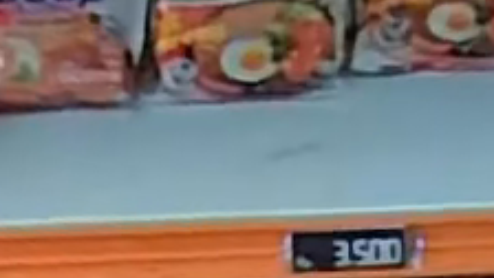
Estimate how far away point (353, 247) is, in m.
0.715
